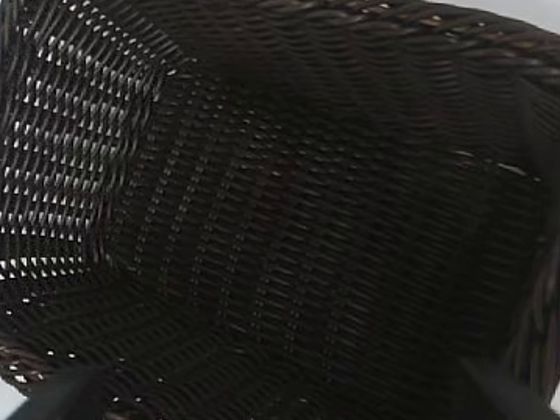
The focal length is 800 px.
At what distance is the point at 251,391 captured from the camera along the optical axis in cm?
34.5

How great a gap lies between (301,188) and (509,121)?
0.118 meters

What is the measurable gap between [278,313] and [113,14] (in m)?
0.167

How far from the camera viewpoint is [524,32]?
24.9cm

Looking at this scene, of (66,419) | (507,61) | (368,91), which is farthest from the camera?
(368,91)

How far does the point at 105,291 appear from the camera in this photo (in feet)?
1.339

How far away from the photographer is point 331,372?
0.357m

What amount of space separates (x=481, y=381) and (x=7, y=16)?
32.8cm

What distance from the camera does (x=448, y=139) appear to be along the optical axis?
34.9 centimetres

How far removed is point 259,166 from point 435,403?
14.3cm

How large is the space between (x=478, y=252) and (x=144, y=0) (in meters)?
0.188

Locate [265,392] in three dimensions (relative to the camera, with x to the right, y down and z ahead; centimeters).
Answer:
(-0.6, 7.9, 34.6)

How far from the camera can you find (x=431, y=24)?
0.263 metres

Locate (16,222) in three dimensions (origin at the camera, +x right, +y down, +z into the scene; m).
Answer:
(-0.133, 0.006, 0.403)

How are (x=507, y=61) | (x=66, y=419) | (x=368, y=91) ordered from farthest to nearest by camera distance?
(x=368, y=91) → (x=507, y=61) → (x=66, y=419)

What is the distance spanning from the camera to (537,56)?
0.244 m

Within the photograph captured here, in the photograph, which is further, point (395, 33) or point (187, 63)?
point (187, 63)

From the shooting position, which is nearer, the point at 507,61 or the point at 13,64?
the point at 507,61

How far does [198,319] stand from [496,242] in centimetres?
15.0

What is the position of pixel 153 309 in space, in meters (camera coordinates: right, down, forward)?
(-0.063, 0.050, 0.398)

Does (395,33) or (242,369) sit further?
(242,369)

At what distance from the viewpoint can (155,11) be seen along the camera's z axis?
1.239 ft

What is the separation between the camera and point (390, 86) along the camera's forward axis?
0.320 meters
